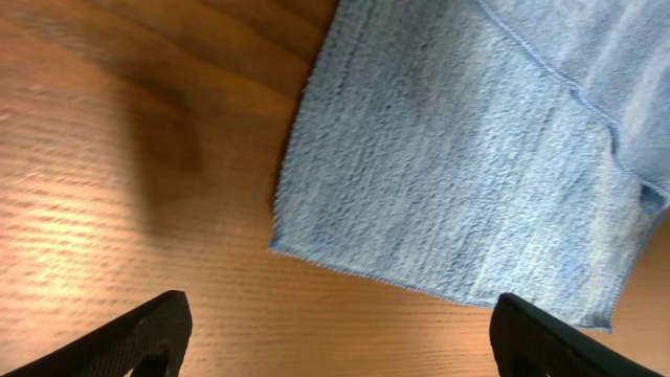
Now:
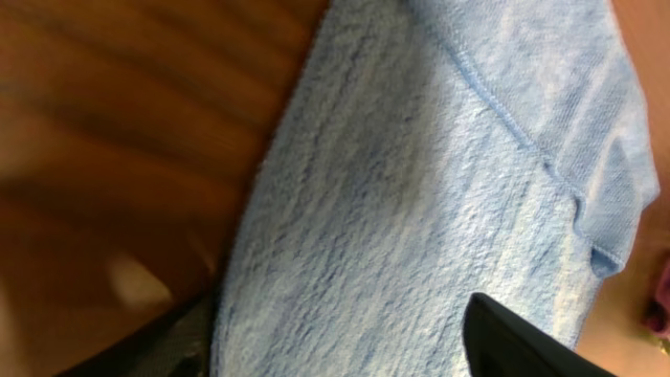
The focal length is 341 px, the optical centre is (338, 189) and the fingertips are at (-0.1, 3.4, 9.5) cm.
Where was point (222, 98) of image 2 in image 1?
[280, 33]
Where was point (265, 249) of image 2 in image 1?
[312, 142]
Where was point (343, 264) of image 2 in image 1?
[372, 160]
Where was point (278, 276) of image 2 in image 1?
[323, 165]
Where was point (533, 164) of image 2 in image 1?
[558, 91]
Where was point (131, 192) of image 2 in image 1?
[226, 94]
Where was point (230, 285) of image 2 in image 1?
[288, 163]
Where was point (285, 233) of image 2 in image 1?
[326, 133]
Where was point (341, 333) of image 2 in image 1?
[373, 218]
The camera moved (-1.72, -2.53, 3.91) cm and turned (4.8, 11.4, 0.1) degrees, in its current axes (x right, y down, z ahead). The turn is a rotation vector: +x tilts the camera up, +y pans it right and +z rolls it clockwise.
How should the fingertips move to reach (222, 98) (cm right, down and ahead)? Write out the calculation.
In image 1: (280, 33)
Lens distortion: small
Corrected for the turn = (280, 33) rotated by (-4.8, -11.4, -0.1) degrees = (210, 59)
Shift in y = 59 - 98 = -39 px
Pixels from centre = 59 - 189 = -130 px
Depth = (focal length × move down - pixels from centre × move ahead) / shift = (341 × (-2.53) - (-130) × 3.91) / (-39) = (-862.73 - (-508.3)) / (-39) = -354.43 / (-39) = 9.1 cm
Right of the camera = (x - centre x) × depth / focal length = (222 - 338) × 9.1 / 341 = -3.1 cm
Down from the camera = (y - centre y) × depth / focal length = (98 - 189) × 9.1 / 341 = -2.4 cm
Offset = (right, down, depth) - fingertips = (-3.1, -2.4, 9.1) - (-0.1, 3.4, 9.5) = (-3.0, -5.8, -0.4) cm
Would the fingertips close on that exact spot? no
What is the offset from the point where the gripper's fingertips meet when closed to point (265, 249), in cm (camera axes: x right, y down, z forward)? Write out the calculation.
In image 1: (312, 142)
Lens distortion: small
Corrected for the turn = (312, 142) rotated by (-4.8, -11.4, -0.1) degrees = (242, 170)
Shift in y = 170 - 249 = -79 px
Pixels from centre = 170 - 189 = -19 px
Depth = (focal length × move down - pixels from centre × move ahead) / shift = (341 × (-2.53) - (-19) × 3.91) / (-79) = (-862.73 - (-74.29)) / (-79) = -788.44 / (-79) = 10.0 cm
Right of the camera = (x - centre x) × depth / focal length = (265 - 338) × 10.0 / 341 = -2.1 cm
Down from the camera = (y - centre y) × depth / focal length = (249 - 189) × 10.0 / 341 = 1.8 cm
Offset = (right, down, depth) - fingertips = (-2.1, 1.8, 10.0) - (-0.1, 3.4, 9.5) = (-2.0, -1.6, 0.5) cm
Would the fingertips close on that exact spot? maybe
